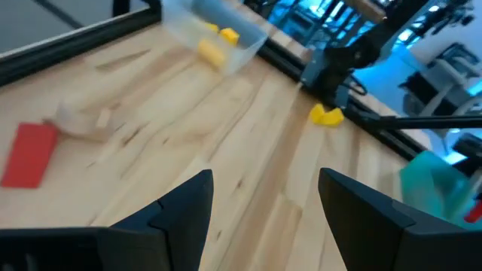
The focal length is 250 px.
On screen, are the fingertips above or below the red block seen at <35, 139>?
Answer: below
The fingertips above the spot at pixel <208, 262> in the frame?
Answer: yes
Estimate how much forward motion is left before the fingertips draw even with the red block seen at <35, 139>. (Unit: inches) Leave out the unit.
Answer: 5.2
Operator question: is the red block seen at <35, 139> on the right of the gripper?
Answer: no
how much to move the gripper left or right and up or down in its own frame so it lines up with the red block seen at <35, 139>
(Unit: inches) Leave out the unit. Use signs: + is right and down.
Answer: (-8.7, 1.2)
